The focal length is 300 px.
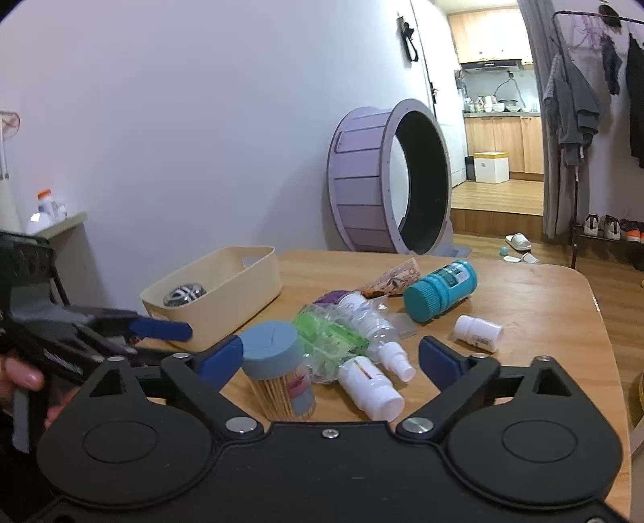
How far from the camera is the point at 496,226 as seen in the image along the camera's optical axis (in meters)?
1.817

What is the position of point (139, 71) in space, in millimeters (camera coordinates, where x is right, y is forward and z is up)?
(-611, 658, 629)

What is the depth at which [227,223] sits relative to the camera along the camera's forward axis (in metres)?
1.033

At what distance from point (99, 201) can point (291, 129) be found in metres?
0.815

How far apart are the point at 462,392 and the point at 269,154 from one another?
1183 millimetres

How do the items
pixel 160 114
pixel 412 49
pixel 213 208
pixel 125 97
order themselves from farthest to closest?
1. pixel 412 49
2. pixel 213 208
3. pixel 160 114
4. pixel 125 97

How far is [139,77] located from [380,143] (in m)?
0.901

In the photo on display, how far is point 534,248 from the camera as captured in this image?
1.503 meters

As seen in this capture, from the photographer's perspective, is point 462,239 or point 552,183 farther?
point 462,239

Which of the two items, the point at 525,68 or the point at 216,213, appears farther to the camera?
the point at 525,68

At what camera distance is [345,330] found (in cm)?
27.6

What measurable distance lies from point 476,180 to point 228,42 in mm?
2693

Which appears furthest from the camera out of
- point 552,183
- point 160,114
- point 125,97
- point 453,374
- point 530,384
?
point 552,183

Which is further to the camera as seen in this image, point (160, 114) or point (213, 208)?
point (213, 208)

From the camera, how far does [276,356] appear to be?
195 mm

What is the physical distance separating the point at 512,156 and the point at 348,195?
2.569 metres

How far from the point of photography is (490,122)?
2.677 m

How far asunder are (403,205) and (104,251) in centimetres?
159.3

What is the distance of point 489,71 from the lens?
104.33 inches

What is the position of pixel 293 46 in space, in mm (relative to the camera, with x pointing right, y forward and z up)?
(-166, 1080, 997)

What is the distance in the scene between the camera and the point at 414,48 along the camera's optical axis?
179.0 centimetres

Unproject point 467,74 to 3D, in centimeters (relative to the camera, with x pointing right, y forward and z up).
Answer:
(165.3, 279.4, 233.1)

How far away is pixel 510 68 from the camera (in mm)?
2460
